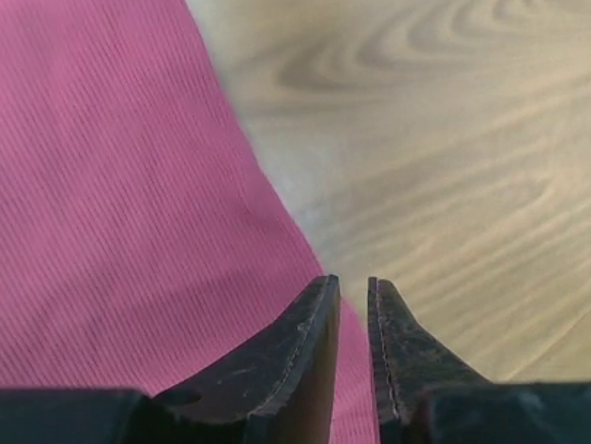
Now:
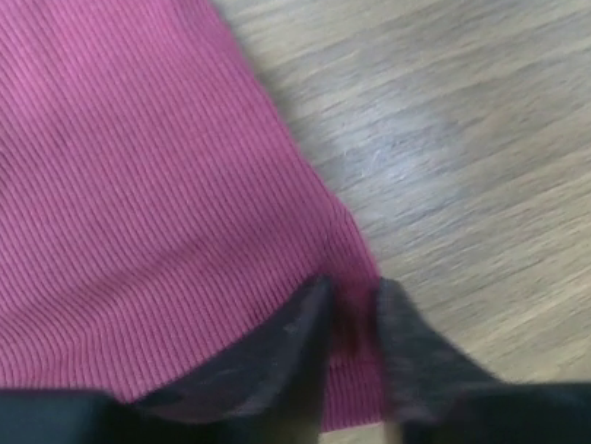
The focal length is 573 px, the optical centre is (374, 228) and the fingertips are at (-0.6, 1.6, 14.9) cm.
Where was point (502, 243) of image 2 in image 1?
[438, 321]
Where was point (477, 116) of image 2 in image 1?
[423, 237]
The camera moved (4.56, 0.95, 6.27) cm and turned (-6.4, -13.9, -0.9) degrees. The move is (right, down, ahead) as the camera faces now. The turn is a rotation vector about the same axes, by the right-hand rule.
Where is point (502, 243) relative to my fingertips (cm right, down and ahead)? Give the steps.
Same point in image 1: (438, 321)
Lens distortion: small
With the camera's turn undone = (438, 321) rotated by (6.4, 13.9, 0.9) degrees = (583, 262)
Shift in x = 583 - 502 = 81 px
Pixels from centre = 583 - 374 = 209 px
Depth = (focal length * move right - pixels from centre * move ahead) / shift = (573 * 4.56 - 209 * 6.27) / 81 = (2612.88 - 1310.43) / 81 = 1302.45 / 81 = 16.1 cm
Right of the camera = (x - centre x) * depth / focal length = (502 - 374) * 16.1 / 573 = 3.6 cm
Down from the camera = (y - centre y) * depth / focal length = (243 - 228) * 16.1 / 573 = 0.4 cm
From the fingertips = (right, down, depth) - fingertips = (3.6, 0.4, 16.1) - (-0.6, 1.6, 14.9) = (4.2, -1.2, 1.2) cm
Is that point where the fingertips would close? no
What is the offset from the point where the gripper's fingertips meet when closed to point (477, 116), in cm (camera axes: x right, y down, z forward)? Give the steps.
Same point in image 1: (423, 237)
Lens distortion: small
With the camera's turn undone = (423, 237) rotated by (6.4, 13.9, 0.9) degrees = (570, 173)
Shift in x = 570 - 477 = 93 px
Pixels from centre = 570 - 374 = 196 px
Depth = (focal length * move right - pixels from centre * move ahead) / shift = (573 * 4.56 - 196 * 6.27) / 93 = (2612.88 - 1228.92) / 93 = 1383.96 / 93 = 14.9 cm
Right of the camera = (x - centre x) * depth / focal length = (477 - 374) * 14.9 / 573 = 2.7 cm
Down from the camera = (y - centre y) * depth / focal length = (116 - 228) * 14.9 / 573 = -2.9 cm
From the fingertips = (right, down, depth) - fingertips = (2.7, -2.9, 14.9) - (-0.6, 1.6, 14.9) = (3.3, -4.5, 0.0) cm
Is that point where the fingertips would close? no
